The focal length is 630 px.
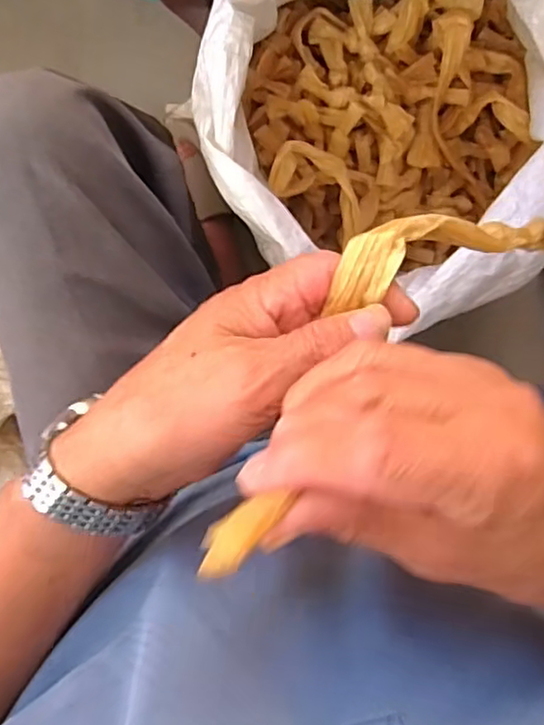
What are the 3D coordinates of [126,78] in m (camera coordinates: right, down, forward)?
(-0.204, -0.400, 0.856)

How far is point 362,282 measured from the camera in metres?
0.266

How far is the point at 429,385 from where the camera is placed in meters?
0.202

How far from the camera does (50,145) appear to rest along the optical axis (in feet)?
1.237

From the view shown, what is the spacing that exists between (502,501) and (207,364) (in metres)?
0.117

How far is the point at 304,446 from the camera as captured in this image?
0.194 m

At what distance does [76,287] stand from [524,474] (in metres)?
0.298

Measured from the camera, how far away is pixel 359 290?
0.878ft

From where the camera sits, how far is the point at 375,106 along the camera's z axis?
1.686 feet

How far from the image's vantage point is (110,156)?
403mm

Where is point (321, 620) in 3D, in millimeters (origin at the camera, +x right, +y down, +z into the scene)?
(20, 100, 258)

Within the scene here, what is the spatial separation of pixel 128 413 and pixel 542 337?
2.248ft

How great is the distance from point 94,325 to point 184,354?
171 mm

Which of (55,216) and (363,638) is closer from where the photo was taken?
(363,638)

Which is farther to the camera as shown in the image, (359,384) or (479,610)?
(479,610)

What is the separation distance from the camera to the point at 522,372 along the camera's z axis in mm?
830

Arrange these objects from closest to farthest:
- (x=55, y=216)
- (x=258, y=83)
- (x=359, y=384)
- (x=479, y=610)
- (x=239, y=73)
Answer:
(x=359, y=384) < (x=479, y=610) < (x=55, y=216) < (x=239, y=73) < (x=258, y=83)

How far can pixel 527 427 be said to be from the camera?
0.192 metres

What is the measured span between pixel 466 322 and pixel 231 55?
0.541 m

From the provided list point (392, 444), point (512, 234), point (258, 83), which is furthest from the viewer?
point (258, 83)

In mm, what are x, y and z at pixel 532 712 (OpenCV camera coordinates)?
(93, 122, 233)

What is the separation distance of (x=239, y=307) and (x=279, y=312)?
0.017 metres

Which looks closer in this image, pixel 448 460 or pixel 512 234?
pixel 448 460
